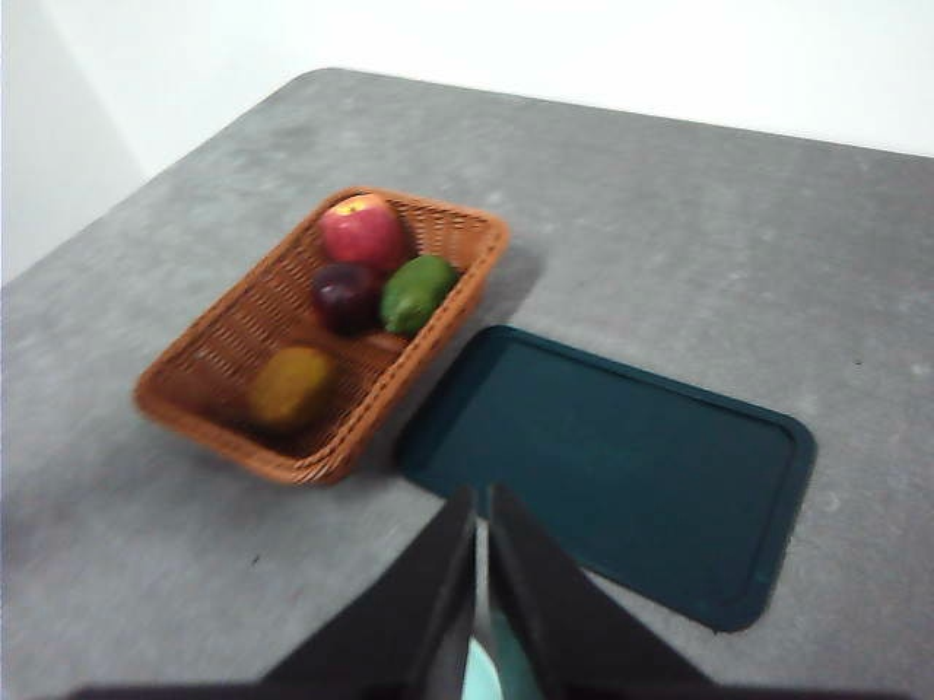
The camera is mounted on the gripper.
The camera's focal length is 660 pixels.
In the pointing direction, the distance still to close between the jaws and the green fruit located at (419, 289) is 16 inches.
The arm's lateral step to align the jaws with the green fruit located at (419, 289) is 2 inches to the left.
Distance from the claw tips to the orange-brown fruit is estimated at 15 inches.
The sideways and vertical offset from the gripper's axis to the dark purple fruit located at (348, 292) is 4 inches to the left and 3 inches down.
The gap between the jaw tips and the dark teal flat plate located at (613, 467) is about 14 inches.
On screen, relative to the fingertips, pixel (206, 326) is higher.
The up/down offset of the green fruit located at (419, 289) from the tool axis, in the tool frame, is 3 inches down.
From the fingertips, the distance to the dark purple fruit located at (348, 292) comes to 17 inches.
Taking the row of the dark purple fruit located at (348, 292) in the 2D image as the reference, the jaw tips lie below it.
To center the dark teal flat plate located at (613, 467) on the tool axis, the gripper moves 4 inches to the right and 7 inches down.
